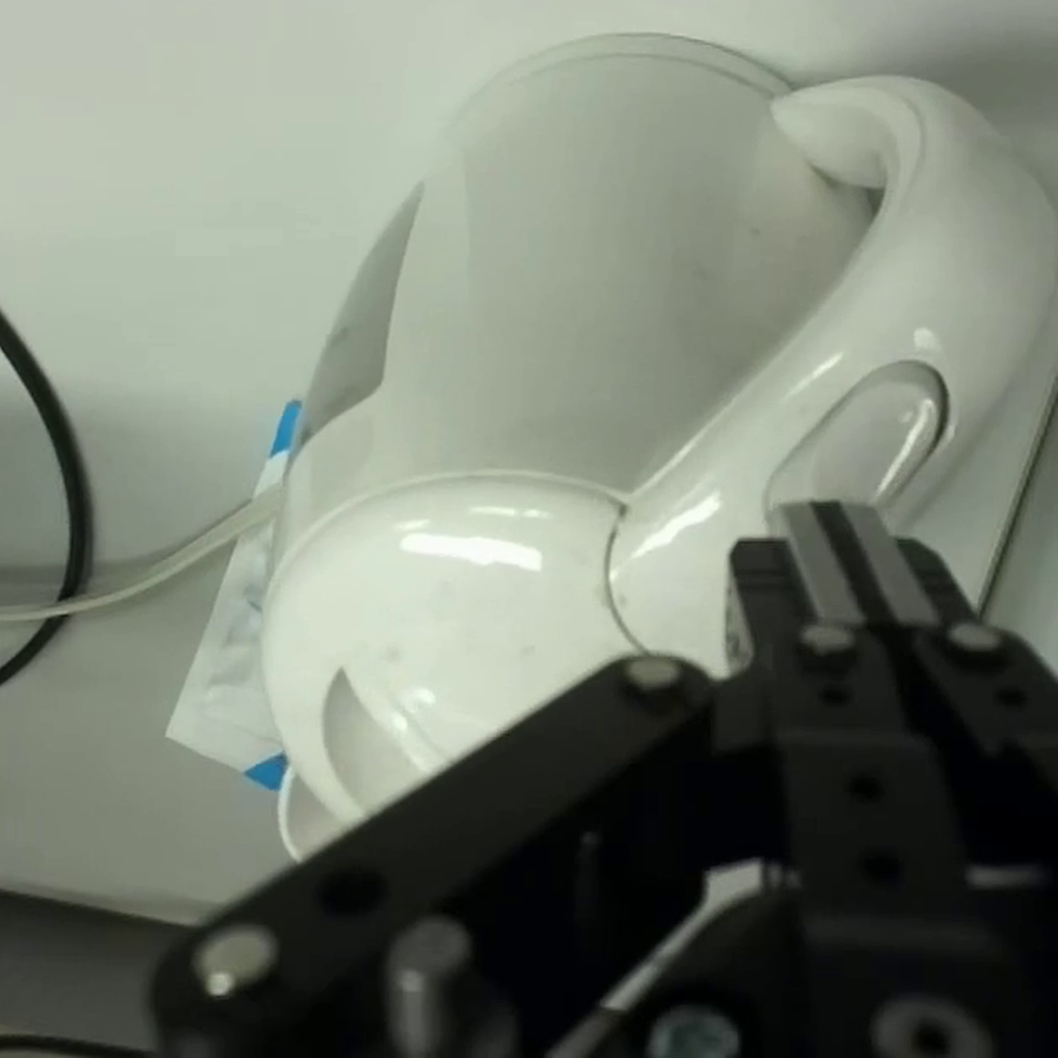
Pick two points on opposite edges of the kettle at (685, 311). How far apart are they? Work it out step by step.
Physical span: about 16.8 cm
Edges: (264, 673), (943, 90)
Span in pixels = sqrt((943 - 264)^2 + (673 - 90)^2) = 895 px
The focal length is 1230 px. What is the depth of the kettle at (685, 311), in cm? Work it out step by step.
Distance from the camera = focal length * physical span / span in pixels = 1230 * 16.8 / 895 = 23.1 cm
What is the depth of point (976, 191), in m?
0.192
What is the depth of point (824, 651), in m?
0.128
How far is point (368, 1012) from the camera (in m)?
0.086
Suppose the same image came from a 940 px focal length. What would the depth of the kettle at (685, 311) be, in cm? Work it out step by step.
Distance from the camera = focal length * physical span / span in pixels = 940 * 16.8 / 895 = 17.6 cm
